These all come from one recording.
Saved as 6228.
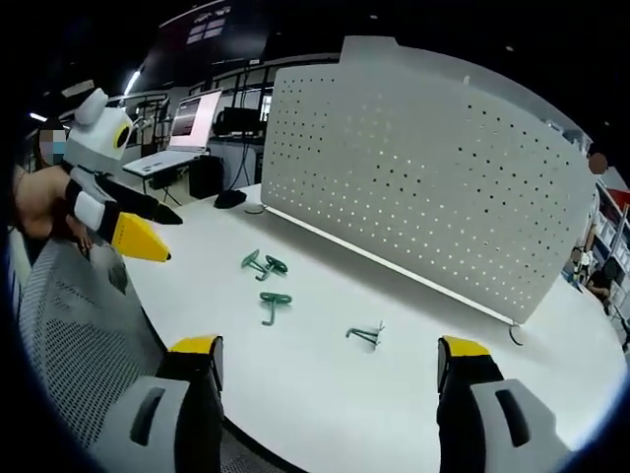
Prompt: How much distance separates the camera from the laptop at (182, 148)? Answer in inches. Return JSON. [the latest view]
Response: {"answer_in": 24.3}

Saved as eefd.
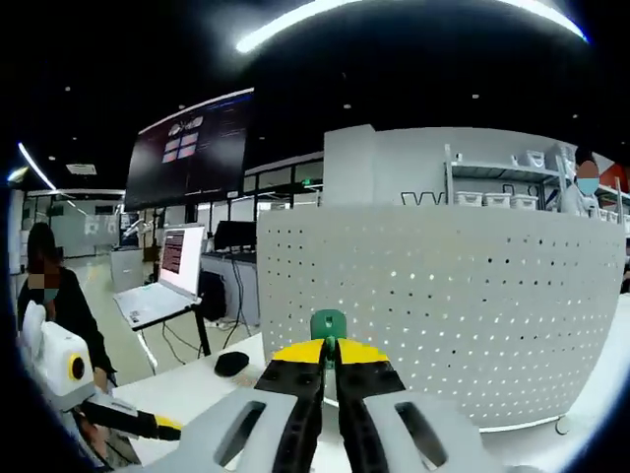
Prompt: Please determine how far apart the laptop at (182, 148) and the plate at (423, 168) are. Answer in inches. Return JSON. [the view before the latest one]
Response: {"answer_in": 32.9}

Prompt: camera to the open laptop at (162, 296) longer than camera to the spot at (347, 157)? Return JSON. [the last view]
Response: {"answer": false}

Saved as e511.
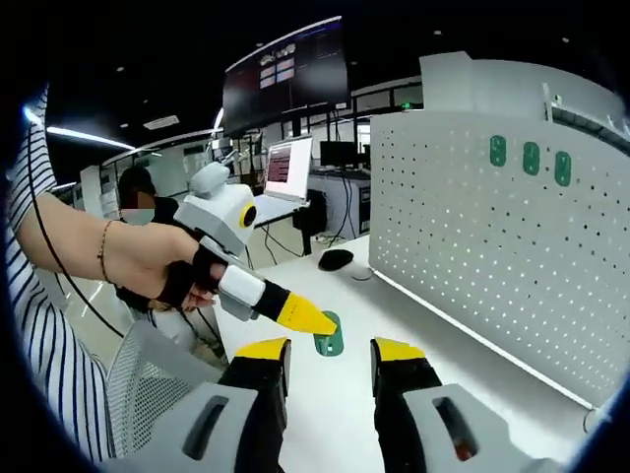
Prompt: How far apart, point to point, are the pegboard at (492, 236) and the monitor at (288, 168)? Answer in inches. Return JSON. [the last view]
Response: {"answer_in": 27.7}

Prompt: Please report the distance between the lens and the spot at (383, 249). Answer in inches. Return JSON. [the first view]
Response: {"answer_in": 15.7}

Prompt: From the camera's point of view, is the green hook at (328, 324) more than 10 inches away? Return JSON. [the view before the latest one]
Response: {"answer": false}

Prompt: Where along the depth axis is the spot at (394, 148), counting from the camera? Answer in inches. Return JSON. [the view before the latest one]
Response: {"answer_in": 102.4}

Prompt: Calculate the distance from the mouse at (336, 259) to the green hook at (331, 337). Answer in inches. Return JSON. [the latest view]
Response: {"answer_in": 16.1}

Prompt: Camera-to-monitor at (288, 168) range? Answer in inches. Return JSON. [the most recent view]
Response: {"answer_in": 29.6}

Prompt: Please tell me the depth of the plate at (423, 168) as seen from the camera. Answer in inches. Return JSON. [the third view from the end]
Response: {"answer_in": 12.0}

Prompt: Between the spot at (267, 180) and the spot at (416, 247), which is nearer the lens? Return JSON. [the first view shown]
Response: {"answer": "spot at (416, 247)"}

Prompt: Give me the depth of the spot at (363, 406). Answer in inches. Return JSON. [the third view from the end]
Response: {"answer_in": 6.5}

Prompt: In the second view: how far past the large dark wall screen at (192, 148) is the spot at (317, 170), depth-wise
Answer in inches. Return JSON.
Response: {"answer_in": 127.2}

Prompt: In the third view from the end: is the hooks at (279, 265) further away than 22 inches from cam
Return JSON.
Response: {"answer": false}

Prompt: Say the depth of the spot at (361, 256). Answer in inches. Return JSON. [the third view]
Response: {"answer_in": 23.4}

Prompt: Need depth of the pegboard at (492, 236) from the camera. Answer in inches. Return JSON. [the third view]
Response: {"answer_in": 9.3}

